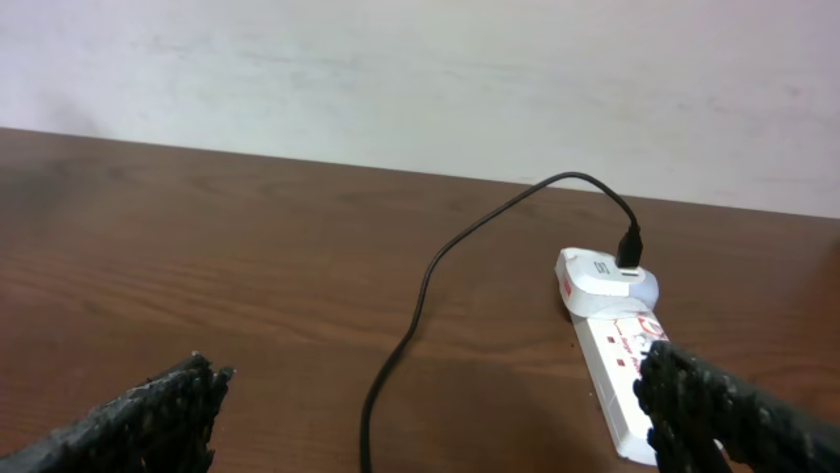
Q1. Please say if the socket at (617,348) is on the left or right of the tool.
A1. right

Q2. Looking down the gripper's axis, how far ahead of the tips is the socket at (617,348) in cm? Digits only.
A2. 17.3

